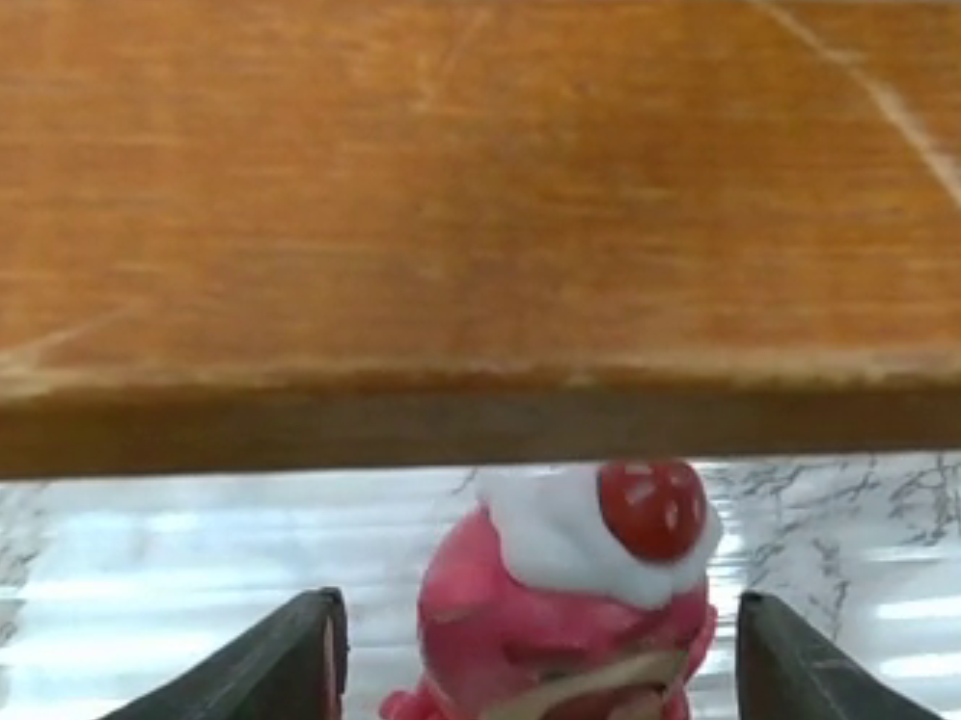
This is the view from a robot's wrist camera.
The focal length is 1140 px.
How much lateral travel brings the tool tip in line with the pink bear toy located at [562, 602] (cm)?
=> Right: 0.4 centimetres
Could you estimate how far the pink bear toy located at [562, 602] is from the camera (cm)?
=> 12.5 centimetres
